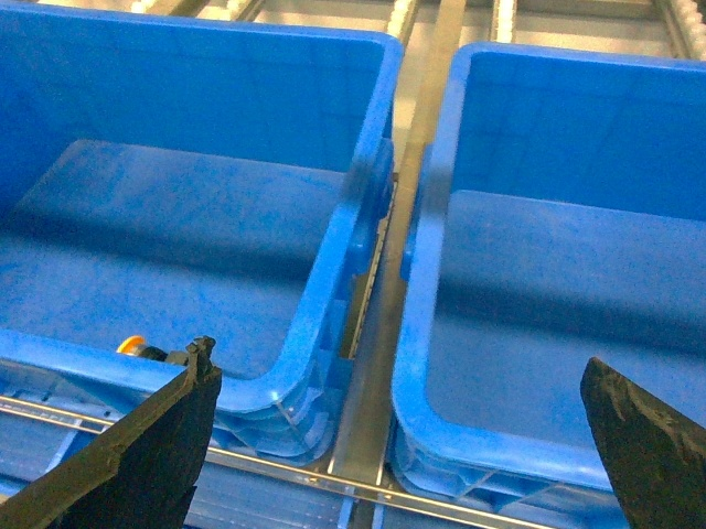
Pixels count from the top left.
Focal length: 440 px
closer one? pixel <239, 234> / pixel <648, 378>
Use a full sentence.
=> Between pixel <648, 378> and pixel <239, 234>, the nearer to the camera turns out to be pixel <648, 378>.
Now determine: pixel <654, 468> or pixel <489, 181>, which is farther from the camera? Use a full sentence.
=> From the camera's viewpoint, the farther of pixel <654, 468> and pixel <489, 181> is pixel <489, 181>.
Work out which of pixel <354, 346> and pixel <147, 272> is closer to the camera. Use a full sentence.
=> In the comparison between pixel <354, 346> and pixel <147, 272>, the closer to the camera is pixel <354, 346>.
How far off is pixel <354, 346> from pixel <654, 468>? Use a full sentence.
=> distance from pixel <654, 468> to pixel <354, 346> is roughly 30.2 cm
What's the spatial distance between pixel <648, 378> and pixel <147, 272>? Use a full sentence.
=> The Euclidean distance from pixel <648, 378> to pixel <147, 272> measures 46.4 cm.
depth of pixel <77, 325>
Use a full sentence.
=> The z-distance from the camera to pixel <77, 325> is 40.9 cm.
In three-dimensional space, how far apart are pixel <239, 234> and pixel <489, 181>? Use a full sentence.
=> In the real scene, pixel <239, 234> and pixel <489, 181> are separated by 26.4 cm, point to point.
